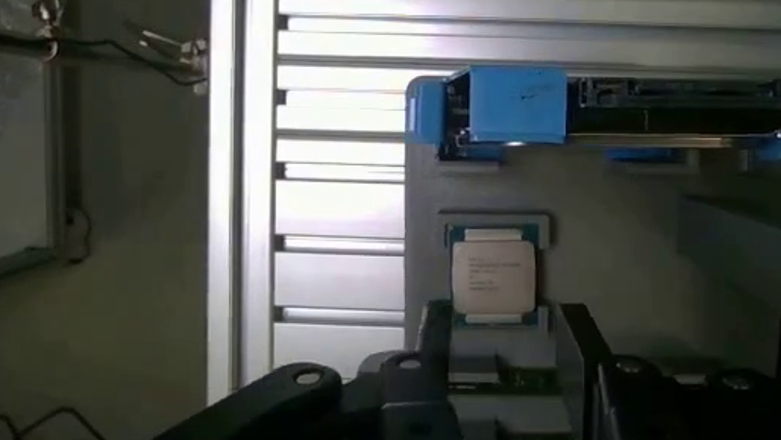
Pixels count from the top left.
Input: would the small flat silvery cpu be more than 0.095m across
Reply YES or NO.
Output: NO.
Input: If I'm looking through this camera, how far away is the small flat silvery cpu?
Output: About 0.302m.
